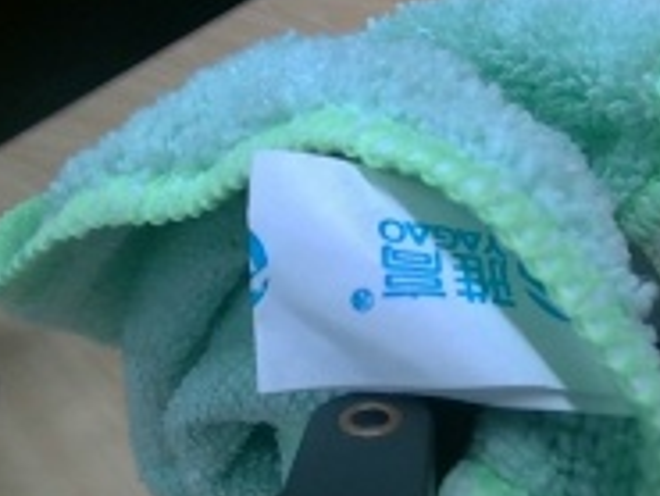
the spot at (412,198) camera range - 7.5 cm.
the spot at (1,83) camera range - 89.8 cm.
the spot at (558,490) camera range - 7.3 cm.
the spot at (265,180) camera range - 7.8 cm.
the spot at (365,98) camera range - 8.2 cm.
the spot at (622,37) camera range - 8.8 cm.
the spot at (344,429) depth from viewpoint - 7.1 cm.
